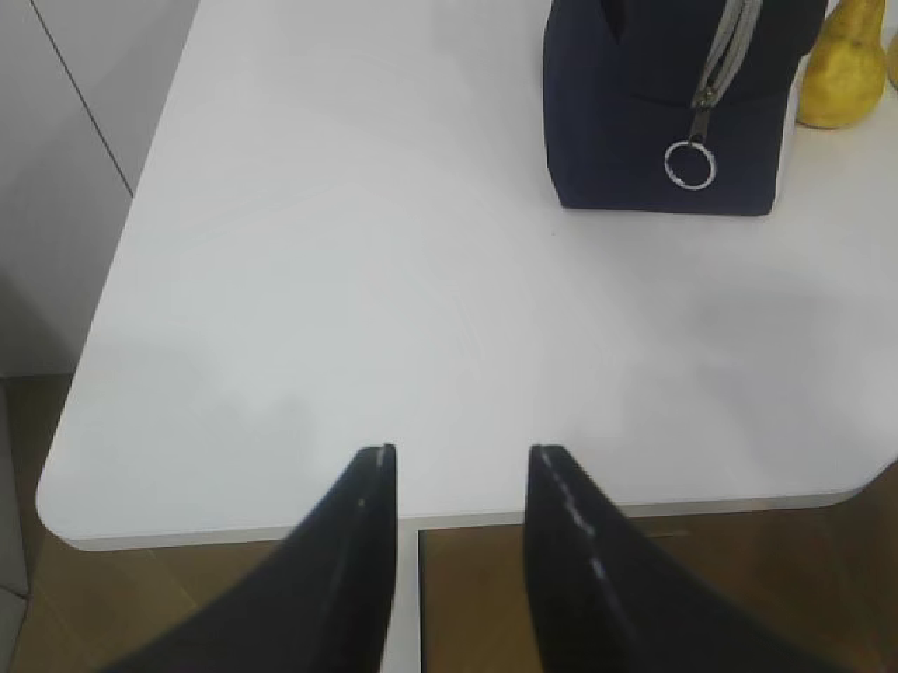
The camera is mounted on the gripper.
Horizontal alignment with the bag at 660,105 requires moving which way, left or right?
The bag at 660,105 lies to the gripper's right.
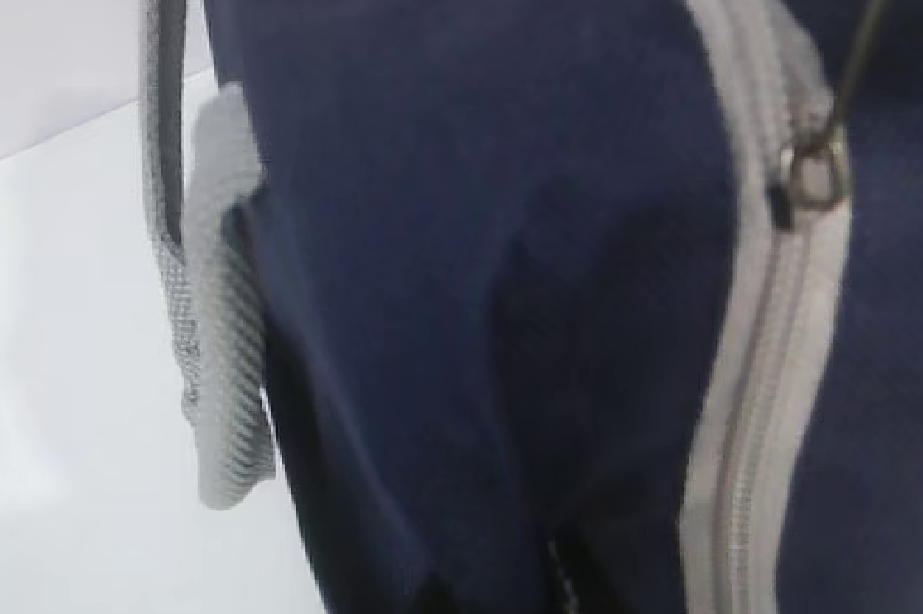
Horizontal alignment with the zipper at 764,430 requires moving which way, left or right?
The zipper at 764,430 lies to the gripper's right.
